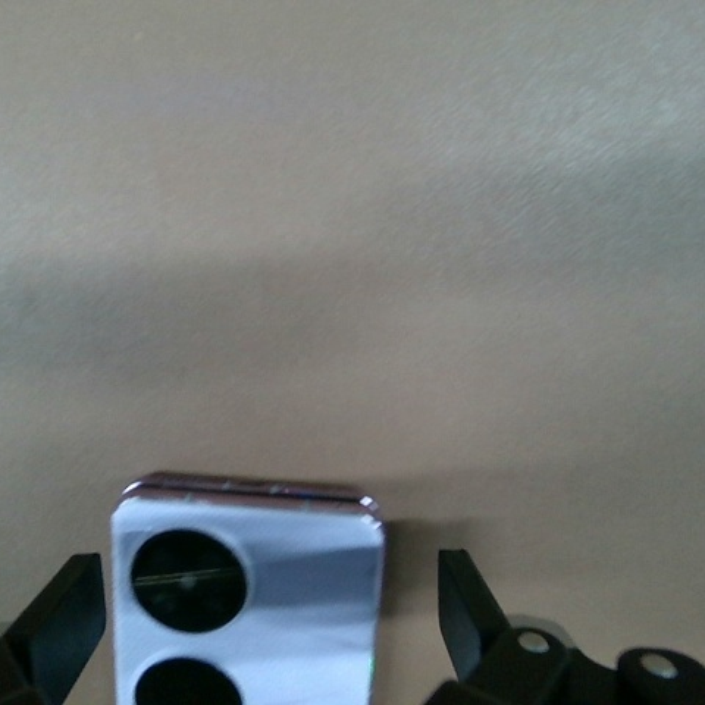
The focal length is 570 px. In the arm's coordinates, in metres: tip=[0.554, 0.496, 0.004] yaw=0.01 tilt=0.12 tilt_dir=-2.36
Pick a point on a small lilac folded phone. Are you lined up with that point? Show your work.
Small lilac folded phone: at (248, 588)
Where the gripper would land: (271, 561)
Gap right in the image ≈ -0.005 m
Gap up in the image ≈ -0.002 m
Image right, in the arm's axes = (cos(yaw), sin(yaw)) = (cos(0.01), sin(0.01)) = (1.000, 0.010)
Image up, in the arm's axes = (-sin(yaw), cos(yaw)) = (-0.010, 1.000)
Move = gap right · image right + gap up · image up = -0.005 · (1.000, 0.010) + (-0.002) · (-0.010, 1.000) = (-0.005, -0.002) m
New position = tip + move = (0.554, 0.496) + (-0.005, -0.002) = (0.549, 0.494) m
Length of the move = √((-0.005)² + (-0.002)²) = 0.005 m
Lined up (within 0.02 m)? 0.005 < 0.02, so yes
